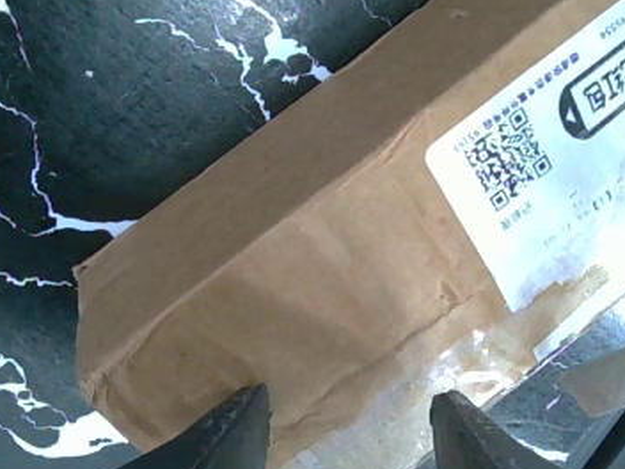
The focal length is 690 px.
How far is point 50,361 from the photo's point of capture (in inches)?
7.97

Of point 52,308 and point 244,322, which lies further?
point 52,308

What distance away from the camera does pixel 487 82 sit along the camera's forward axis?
0.141 meters

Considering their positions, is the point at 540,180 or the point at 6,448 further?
the point at 6,448

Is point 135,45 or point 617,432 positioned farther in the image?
point 617,432

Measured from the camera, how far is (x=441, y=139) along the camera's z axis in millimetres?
141

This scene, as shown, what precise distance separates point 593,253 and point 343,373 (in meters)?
0.065

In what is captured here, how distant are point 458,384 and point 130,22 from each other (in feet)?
0.404

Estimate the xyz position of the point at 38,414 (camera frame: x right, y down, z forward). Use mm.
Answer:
(-82, 54, 206)

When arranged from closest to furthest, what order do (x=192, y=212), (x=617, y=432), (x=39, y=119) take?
1. (x=192, y=212)
2. (x=39, y=119)
3. (x=617, y=432)

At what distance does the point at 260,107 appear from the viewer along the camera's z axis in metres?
0.202

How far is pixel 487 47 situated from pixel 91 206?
113 mm

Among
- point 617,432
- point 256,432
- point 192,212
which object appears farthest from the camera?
point 617,432

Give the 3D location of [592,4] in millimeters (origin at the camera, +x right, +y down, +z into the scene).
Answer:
(57, -47, 143)

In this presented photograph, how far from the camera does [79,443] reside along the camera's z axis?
0.695 ft

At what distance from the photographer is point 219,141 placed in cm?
20.1

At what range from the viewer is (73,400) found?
8.18 inches

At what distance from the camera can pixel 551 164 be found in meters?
0.149

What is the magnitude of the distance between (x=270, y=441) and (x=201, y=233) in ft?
0.156

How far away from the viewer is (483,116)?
0.468ft

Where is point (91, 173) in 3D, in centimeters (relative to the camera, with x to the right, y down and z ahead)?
(-5.9, -1.6, 19.3)

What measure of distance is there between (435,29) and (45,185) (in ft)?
0.356

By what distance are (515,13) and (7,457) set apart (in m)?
0.185
